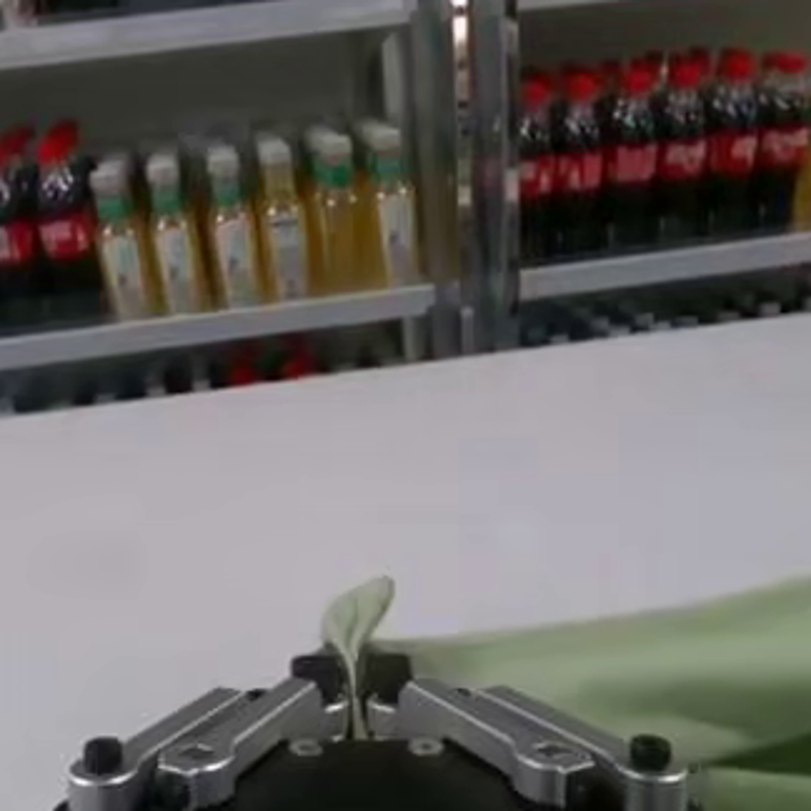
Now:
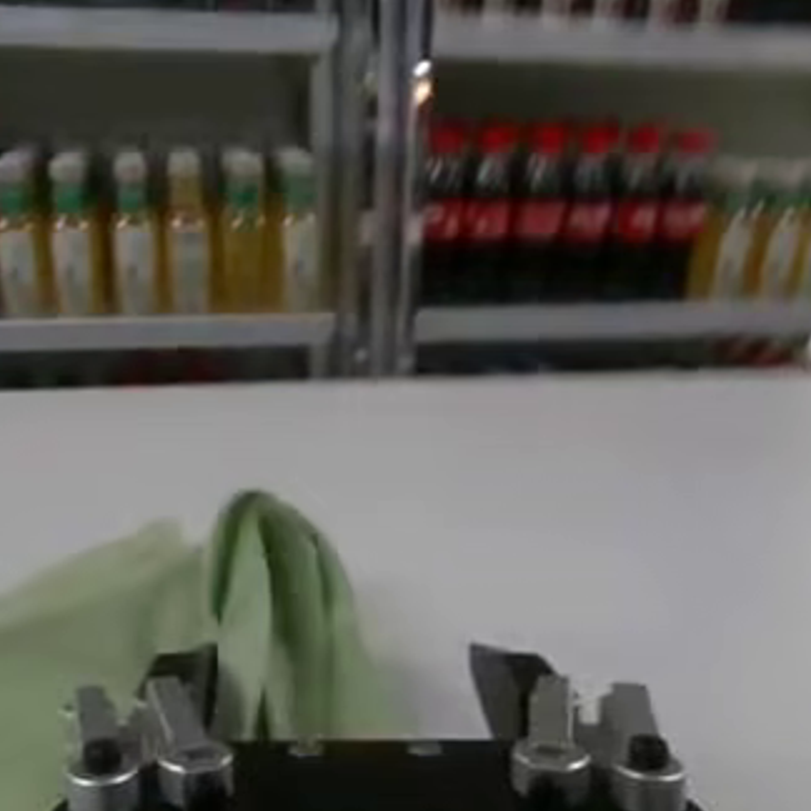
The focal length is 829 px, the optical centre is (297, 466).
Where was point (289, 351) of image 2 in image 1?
[392, 325]
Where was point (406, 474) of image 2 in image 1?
[574, 436]
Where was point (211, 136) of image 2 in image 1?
[293, 120]
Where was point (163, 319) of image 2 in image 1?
[264, 307]
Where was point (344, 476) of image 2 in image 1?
[514, 444]
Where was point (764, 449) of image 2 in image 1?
out of view
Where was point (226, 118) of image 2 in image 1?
[301, 100]
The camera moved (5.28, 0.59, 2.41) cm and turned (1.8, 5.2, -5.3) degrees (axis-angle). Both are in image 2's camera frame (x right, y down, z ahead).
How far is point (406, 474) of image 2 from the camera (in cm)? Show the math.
Same point in image 1: (574, 436)
Lens distortion: small
With the camera's turn undone = (574, 436) rotated by (-1.8, -5.2, 5.3) degrees = (493, 484)
Shift in x = 493 - 406 = 87 px
Pixels from centre = 493 - 297 = 196 px
Depth = (focal length · move right - pixels from centre · move ahead) / shift = (829 · 5.28 - 196 · 2.41) / 87 = (4377.12 - 472.36) / 87 = 3904.76 / 87 = 44.9 cm
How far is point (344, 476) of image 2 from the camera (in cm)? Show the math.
Same point in image 1: (514, 444)
Lens distortion: small
With the camera's turn undone = (514, 444) rotated by (-1.8, -5.2, 5.3) degrees = (435, 487)
Shift in x = 435 - 344 = 91 px
Pixels from centre = 435 - 297 = 138 px
Depth = (focal length · move right - pixels from centre · move ahead) / shift = (829 · 5.28 - 138 · 2.41) / 91 = (4377.12 - 332.58) / 91 = 4044.54 / 91 = 44.4 cm
